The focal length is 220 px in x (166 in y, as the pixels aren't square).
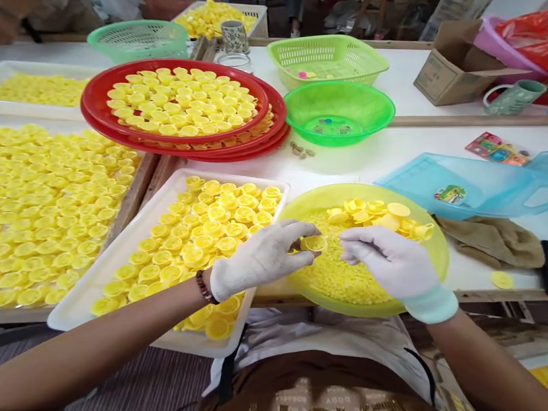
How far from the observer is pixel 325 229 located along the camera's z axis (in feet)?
1.359

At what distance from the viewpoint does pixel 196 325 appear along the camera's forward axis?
0.338 metres

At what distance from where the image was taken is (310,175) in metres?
0.550

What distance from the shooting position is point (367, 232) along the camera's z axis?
0.240 metres

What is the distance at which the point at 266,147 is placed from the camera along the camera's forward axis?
0.541 m

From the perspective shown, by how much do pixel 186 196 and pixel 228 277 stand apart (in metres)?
0.312

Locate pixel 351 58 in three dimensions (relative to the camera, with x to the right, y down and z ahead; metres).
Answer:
(0.284, -0.716, 0.765)

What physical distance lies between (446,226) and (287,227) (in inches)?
14.78

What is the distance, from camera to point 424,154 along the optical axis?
1.813ft

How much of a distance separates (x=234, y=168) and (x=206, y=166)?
70 mm

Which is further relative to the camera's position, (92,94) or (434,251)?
(92,94)

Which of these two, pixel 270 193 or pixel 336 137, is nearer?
pixel 270 193

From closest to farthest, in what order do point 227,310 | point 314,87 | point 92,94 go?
point 227,310, point 92,94, point 314,87

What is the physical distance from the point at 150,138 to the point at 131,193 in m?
0.159

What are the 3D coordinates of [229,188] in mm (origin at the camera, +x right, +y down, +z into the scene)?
(-88, -48, 466)

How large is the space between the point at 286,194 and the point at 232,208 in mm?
117

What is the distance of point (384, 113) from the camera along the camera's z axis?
1.688ft

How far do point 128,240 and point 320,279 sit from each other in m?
0.337

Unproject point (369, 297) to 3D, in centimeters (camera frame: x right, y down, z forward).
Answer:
(14.3, 18.1, 31.9)

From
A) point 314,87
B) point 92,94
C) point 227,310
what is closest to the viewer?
point 227,310

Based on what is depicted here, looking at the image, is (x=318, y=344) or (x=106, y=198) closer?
(x=318, y=344)

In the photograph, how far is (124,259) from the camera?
40.5cm

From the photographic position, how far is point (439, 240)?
336 millimetres
